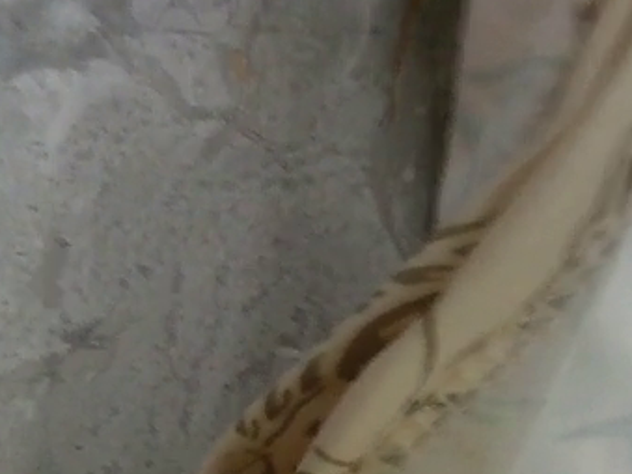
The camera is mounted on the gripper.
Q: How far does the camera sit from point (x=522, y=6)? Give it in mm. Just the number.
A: 74
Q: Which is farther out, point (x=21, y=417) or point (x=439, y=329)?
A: point (x=21, y=417)
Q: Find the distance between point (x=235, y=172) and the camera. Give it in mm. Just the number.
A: 113
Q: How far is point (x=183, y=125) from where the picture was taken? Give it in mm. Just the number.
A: 111
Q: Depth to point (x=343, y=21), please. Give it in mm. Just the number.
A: 121
